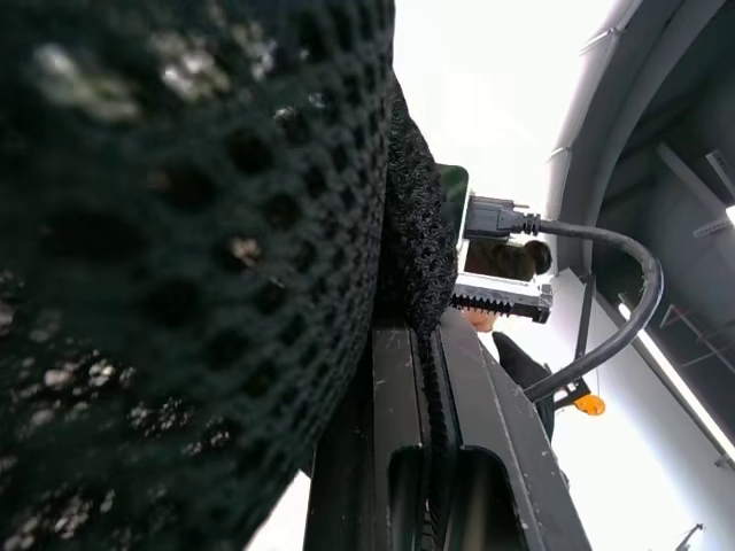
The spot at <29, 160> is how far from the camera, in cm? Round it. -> Roughly 4 centimetres.
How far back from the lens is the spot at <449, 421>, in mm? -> Estimated at 62 millimetres.
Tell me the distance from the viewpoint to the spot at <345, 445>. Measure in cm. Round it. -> Depth: 6 centimetres.
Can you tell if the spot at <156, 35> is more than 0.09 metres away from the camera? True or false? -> false
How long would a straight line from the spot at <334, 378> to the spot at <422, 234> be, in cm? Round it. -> My estimate is 3 centimetres.
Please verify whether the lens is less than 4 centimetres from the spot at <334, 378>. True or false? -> false
